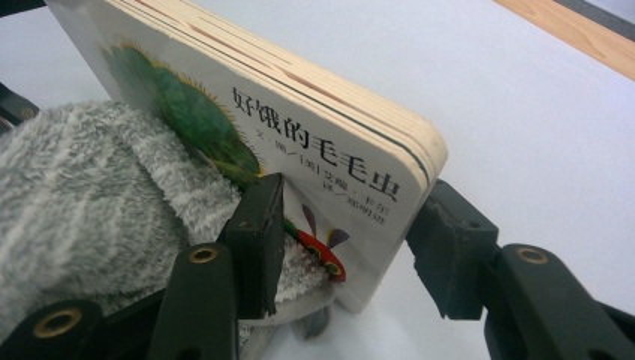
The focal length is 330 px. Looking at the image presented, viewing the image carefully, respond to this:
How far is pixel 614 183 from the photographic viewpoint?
8.22 inches

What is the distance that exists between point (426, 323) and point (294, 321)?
0.067m

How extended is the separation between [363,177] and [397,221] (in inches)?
0.56

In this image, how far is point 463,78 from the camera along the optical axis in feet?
0.872

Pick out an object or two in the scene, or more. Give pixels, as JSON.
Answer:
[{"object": "cloth", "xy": [83, 203]}]

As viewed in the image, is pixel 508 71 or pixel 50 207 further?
pixel 508 71

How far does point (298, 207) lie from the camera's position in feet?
0.346

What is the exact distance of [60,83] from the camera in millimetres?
273

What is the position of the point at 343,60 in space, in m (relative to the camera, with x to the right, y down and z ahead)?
(0.023, -0.103, 0.282)

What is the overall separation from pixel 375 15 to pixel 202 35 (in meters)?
0.280

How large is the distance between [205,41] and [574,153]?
9.79 inches

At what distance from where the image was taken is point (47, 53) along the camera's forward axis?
0.972 ft

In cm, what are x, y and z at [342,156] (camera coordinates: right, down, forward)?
(0.6, -0.5, 7.5)

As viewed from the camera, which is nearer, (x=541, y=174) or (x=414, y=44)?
(x=541, y=174)

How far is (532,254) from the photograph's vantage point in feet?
0.222

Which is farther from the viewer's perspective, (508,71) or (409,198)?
(508,71)

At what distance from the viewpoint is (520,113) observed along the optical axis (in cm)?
24.4

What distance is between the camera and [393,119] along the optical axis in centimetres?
7.0
